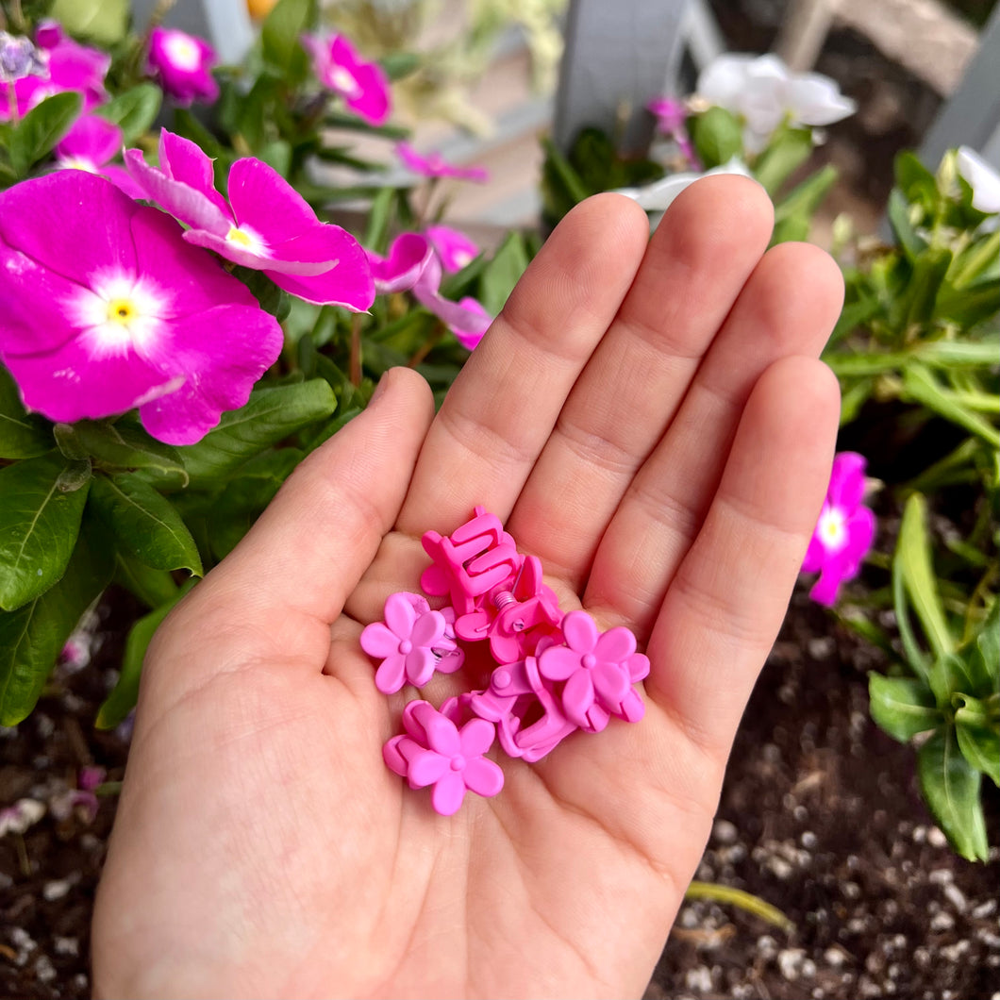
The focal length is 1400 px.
- Please report the distance between the lens and the white flower seen at (x=770, y=94). Tell me briefly.
- Somewhere near 402 mm.
- I need the length of the white flower seen at (x=770, y=94). Tell me briefly.
- I'd guess 46 mm.
- Camera distance of the magenta vinca flower seen at (x=257, y=223)? Tell me briefly.
- 277 mm or so.
- Work out how long the magenta vinca flower seen at (x=257, y=223) is. Tell me briefly.
- My estimate is 55 mm.
- The green leaf seen at (x=921, y=575) — depth? Tell me briefly.
- Maybe 358 mm.
